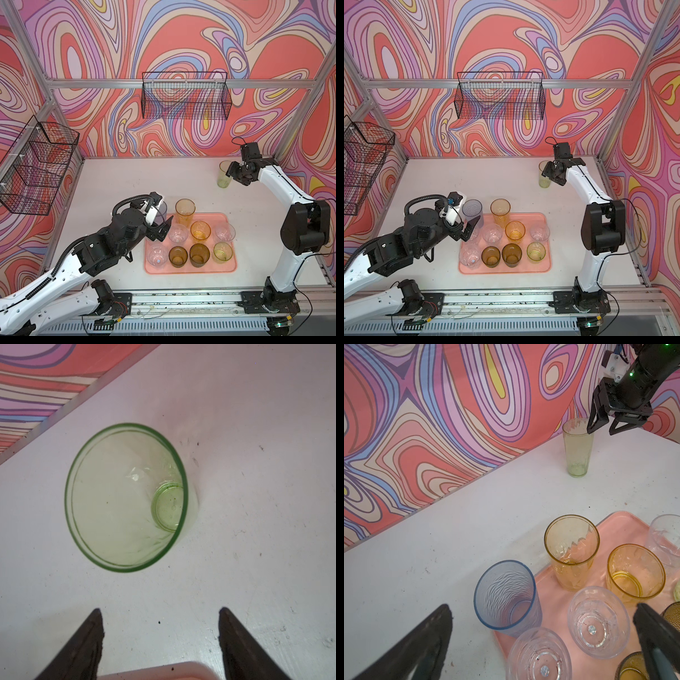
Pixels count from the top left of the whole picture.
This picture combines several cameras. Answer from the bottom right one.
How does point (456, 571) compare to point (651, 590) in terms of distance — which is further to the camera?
point (456, 571)

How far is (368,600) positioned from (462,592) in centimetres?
21.7

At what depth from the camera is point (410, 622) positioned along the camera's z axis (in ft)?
1.367

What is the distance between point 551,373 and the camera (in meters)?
0.615

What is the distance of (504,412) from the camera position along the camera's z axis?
62.0 cm

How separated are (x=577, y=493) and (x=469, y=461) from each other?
1.213 feet

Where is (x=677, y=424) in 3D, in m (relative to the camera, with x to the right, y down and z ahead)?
(0.559, -0.278, 0.550)

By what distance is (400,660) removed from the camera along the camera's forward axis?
7.1 cm

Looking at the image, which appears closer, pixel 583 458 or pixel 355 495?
pixel 583 458

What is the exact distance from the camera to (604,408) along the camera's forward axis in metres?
0.335

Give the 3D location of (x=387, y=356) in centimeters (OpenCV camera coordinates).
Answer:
(-26.4, -31.6, 45.3)

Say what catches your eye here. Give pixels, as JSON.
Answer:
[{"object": "tall blue-grey glass", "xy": [506, 597]}, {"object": "tall green glass", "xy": [576, 451]}]

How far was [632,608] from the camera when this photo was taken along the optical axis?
0.304 metres

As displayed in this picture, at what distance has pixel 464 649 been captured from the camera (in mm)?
357

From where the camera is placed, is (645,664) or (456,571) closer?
(645,664)

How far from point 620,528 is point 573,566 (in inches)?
8.85

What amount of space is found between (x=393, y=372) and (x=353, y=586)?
471 mm

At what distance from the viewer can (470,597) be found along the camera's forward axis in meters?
0.413
